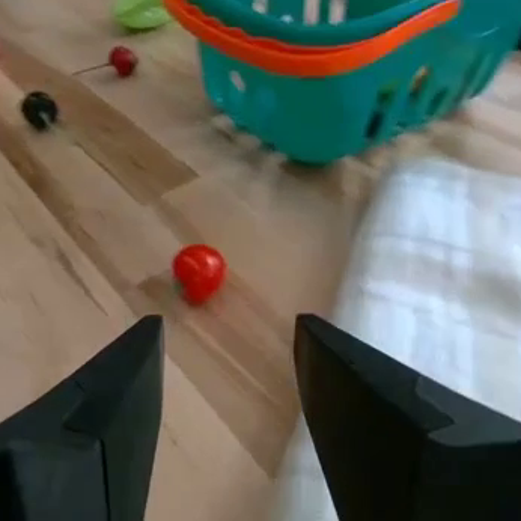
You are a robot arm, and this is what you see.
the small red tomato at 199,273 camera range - 22.0 centimetres
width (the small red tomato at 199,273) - 2.4 centimetres
